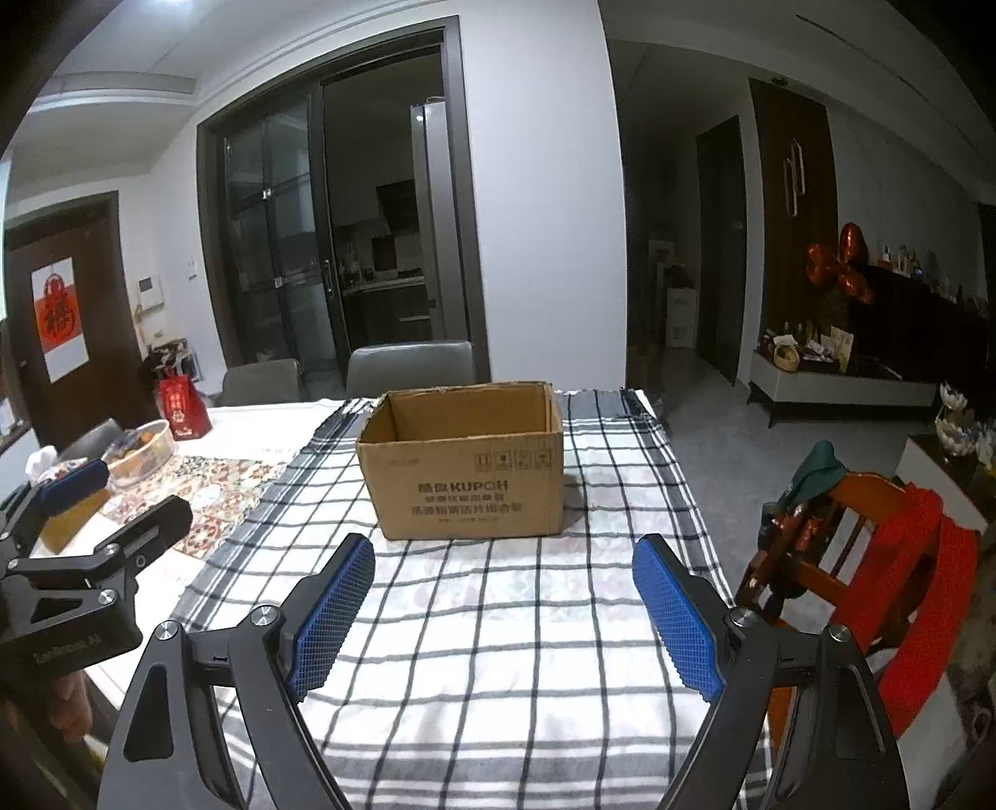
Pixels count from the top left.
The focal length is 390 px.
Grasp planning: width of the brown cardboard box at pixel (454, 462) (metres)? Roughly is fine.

Maybe 0.23m.

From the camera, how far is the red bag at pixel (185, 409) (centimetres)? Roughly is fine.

79cm, roughly.

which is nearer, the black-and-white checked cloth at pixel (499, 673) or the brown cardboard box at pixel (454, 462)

The black-and-white checked cloth.

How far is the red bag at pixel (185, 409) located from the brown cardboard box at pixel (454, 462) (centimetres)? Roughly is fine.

That's roughly 91cm.

